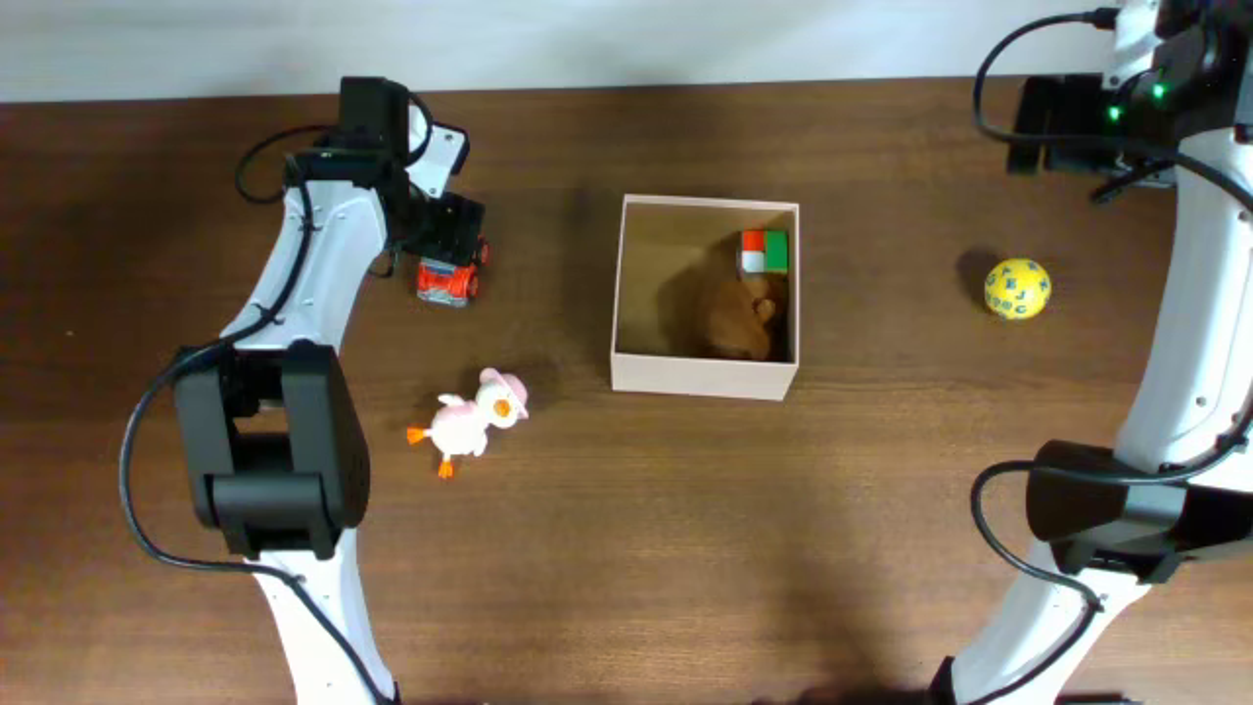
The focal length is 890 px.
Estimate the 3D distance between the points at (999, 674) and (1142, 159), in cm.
36.5
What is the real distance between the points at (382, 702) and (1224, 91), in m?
0.663
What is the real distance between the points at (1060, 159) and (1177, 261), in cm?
15.9
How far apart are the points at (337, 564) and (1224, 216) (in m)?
0.546
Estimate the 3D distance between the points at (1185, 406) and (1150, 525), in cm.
6.5
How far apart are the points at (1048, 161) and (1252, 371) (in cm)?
22.6
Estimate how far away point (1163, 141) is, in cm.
53.5
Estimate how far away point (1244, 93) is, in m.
0.434
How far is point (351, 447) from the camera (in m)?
0.560
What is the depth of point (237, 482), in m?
0.541
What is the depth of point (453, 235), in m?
0.855
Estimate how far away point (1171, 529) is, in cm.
51.4
